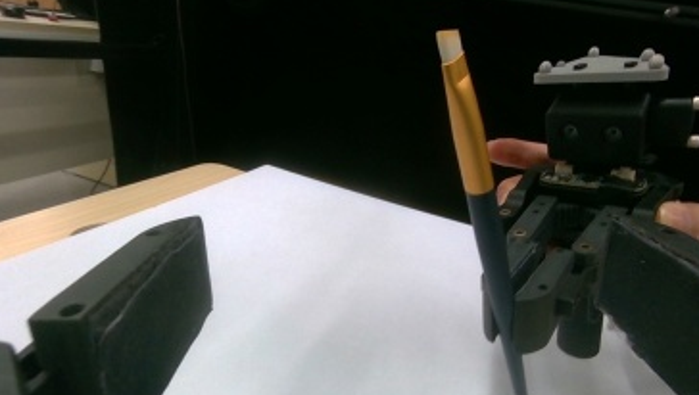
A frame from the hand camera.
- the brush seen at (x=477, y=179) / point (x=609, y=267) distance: 3.4 cm
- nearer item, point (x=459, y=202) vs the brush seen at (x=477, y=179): the brush seen at (x=477, y=179)
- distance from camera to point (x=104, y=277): 6.7 cm
